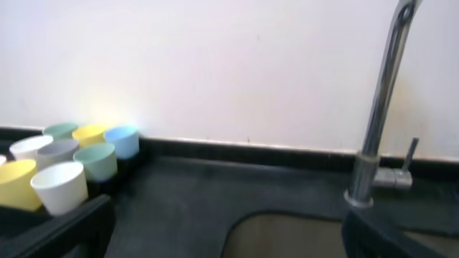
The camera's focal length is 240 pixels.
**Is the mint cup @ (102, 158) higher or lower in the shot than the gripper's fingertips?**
higher

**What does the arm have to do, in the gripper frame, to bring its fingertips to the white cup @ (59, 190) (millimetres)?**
275 millimeters left, 185 millimeters down, 210 millimeters forward

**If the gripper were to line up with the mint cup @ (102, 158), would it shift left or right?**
left

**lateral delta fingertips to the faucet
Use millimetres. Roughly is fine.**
224 millimeters right

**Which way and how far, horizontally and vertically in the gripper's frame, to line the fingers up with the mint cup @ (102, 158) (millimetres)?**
245 millimeters left, 181 millimeters down

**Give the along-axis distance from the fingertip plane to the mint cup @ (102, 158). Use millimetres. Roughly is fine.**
approximately 294 millimeters

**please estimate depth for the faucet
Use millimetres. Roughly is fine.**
approximately 413 millimeters

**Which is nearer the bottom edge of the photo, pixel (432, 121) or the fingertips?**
the fingertips

